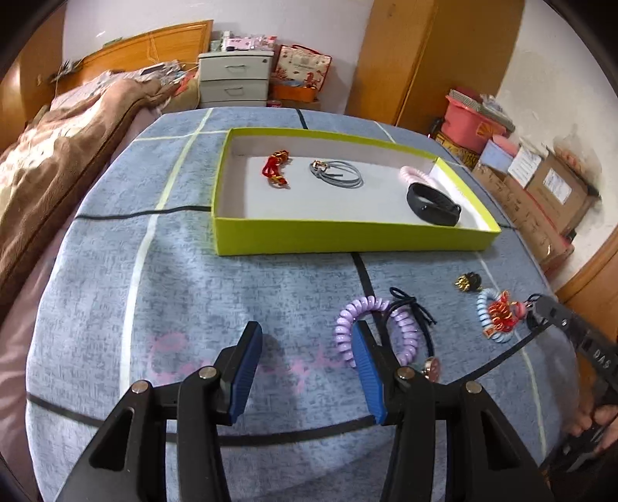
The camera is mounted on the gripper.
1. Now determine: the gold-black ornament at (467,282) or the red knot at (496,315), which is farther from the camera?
gold-black ornament
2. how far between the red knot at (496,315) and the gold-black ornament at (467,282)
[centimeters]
4.0
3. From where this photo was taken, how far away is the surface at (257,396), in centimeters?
10.6
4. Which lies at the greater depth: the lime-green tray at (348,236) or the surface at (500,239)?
surface at (500,239)
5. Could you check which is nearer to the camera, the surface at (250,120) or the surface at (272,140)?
surface at (272,140)
